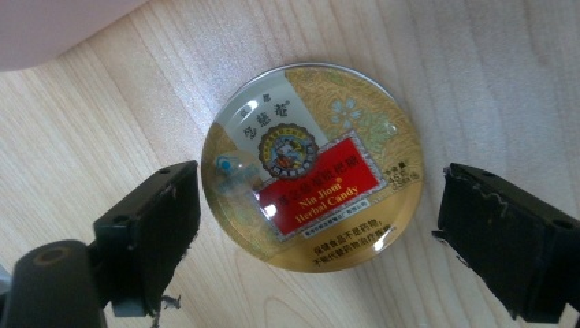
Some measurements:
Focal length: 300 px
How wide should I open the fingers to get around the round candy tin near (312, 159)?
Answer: 0.069 metres
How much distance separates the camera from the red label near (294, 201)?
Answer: 0.100 metres
